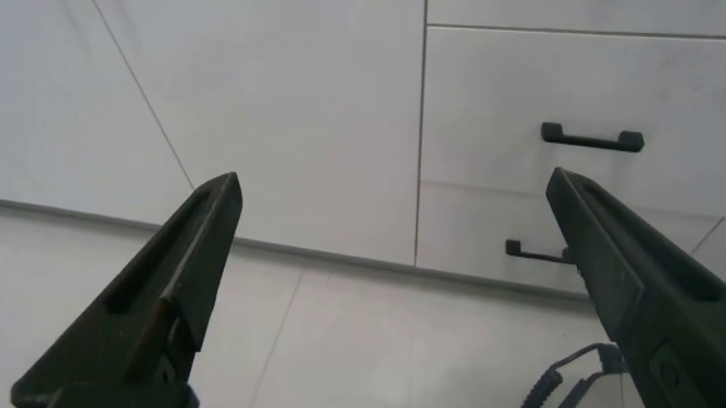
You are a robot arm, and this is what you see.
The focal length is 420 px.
| the spot at (x=295, y=280)/the spot at (x=697, y=146) farther from lens | spot at (x=295, y=280) |
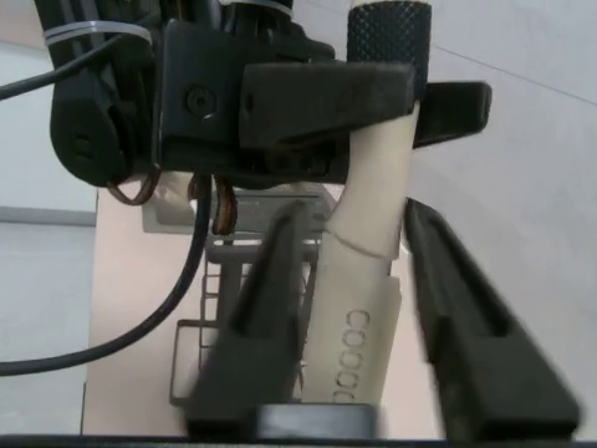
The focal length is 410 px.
| the spot at (x=171, y=92)/the spot at (x=347, y=102) farther from lens | spot at (x=171, y=92) |
